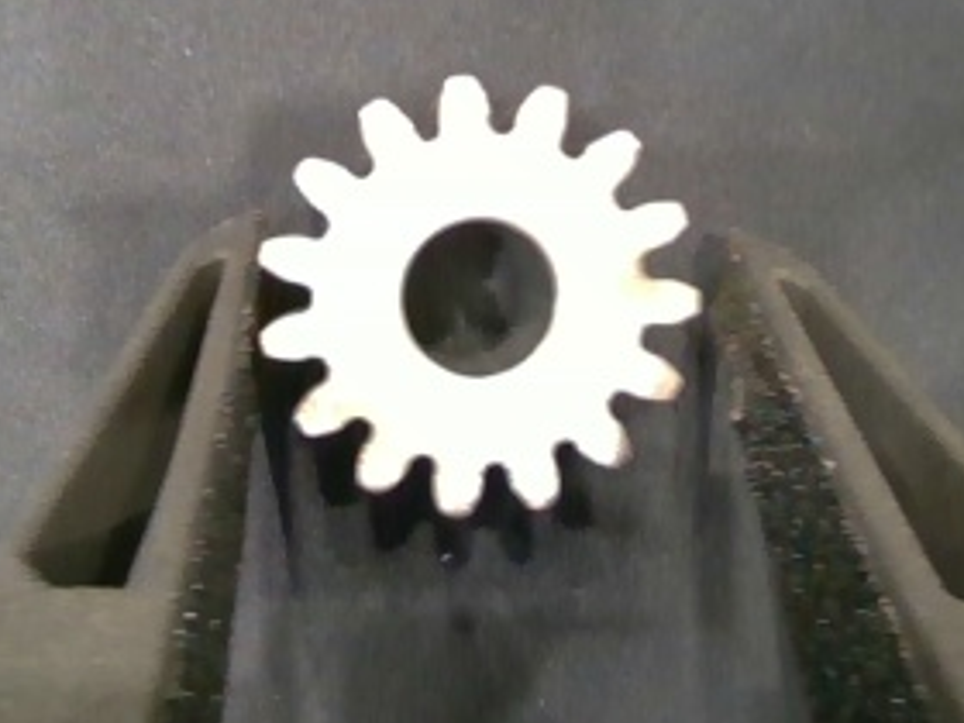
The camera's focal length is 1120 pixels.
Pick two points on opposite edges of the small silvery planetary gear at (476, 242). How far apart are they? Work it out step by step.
True span ~ 3.8 cm
Edges: (471, 76), (485, 468)
Apparent span = sqrt((485 - 471)**2 + (468 - 76)**2) = 392 px
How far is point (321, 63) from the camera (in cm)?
12.9
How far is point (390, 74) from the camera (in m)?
0.129
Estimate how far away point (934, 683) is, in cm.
7.2
